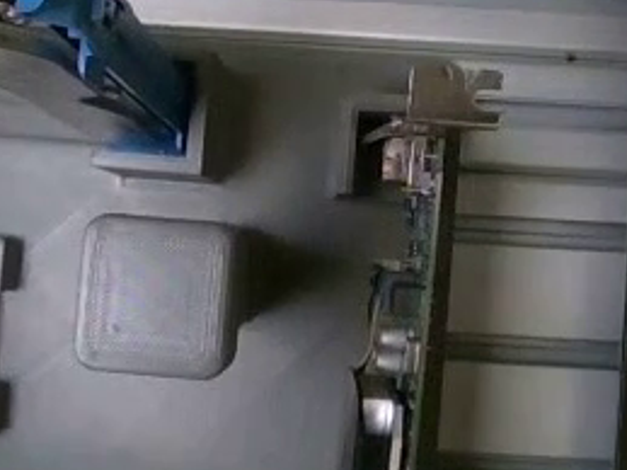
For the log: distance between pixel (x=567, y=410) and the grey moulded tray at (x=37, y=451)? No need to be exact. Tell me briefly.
Somewhere around 176 mm.
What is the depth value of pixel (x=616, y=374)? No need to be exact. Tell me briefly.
Roughly 317 mm from the viewpoint.
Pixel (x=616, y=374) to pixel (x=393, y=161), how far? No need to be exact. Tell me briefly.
Estimated: 119 mm.
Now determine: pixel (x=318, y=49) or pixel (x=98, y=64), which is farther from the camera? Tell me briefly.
It's pixel (x=318, y=49).
